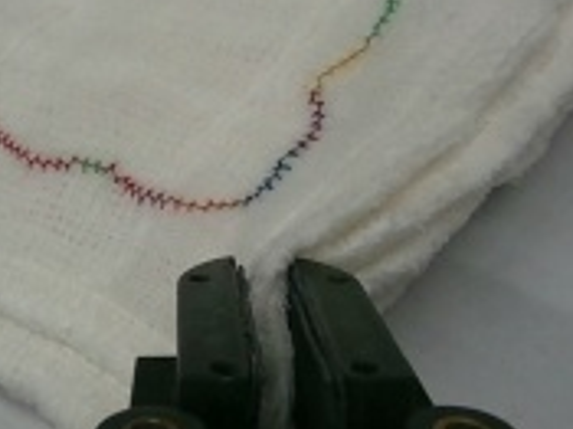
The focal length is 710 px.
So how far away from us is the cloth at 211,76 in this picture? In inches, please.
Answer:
5.0 inches
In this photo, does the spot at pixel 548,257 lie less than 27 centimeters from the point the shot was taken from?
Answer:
yes
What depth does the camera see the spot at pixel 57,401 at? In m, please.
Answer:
0.108 meters
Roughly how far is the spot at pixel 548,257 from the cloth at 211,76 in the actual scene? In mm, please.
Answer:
66 millimeters
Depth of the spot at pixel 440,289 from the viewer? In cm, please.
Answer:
12.8 centimeters
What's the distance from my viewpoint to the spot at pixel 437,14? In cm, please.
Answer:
11.7 centimeters
